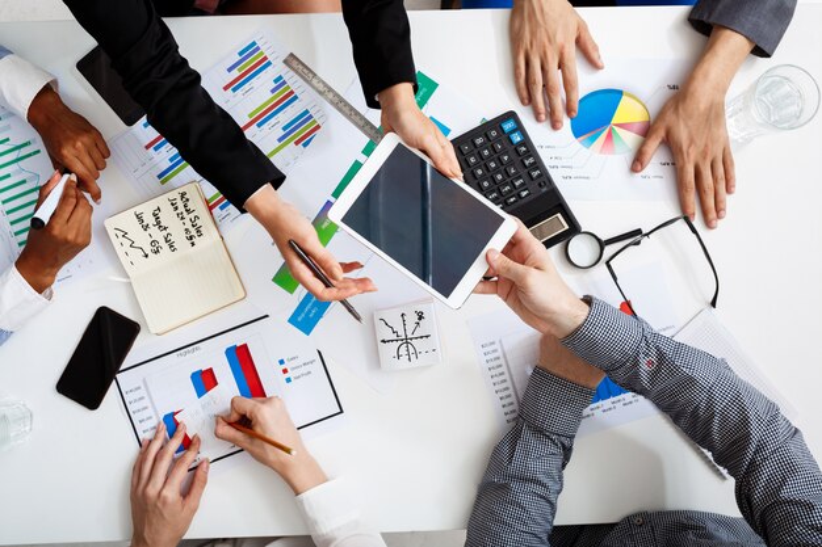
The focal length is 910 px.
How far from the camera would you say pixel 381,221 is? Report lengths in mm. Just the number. 1147
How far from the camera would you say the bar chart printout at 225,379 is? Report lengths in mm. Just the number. 1270
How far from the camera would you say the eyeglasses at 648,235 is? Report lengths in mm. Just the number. 1246
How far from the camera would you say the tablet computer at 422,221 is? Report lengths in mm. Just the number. 1153
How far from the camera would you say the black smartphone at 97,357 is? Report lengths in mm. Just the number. 1267
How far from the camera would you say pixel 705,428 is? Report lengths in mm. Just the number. 1185
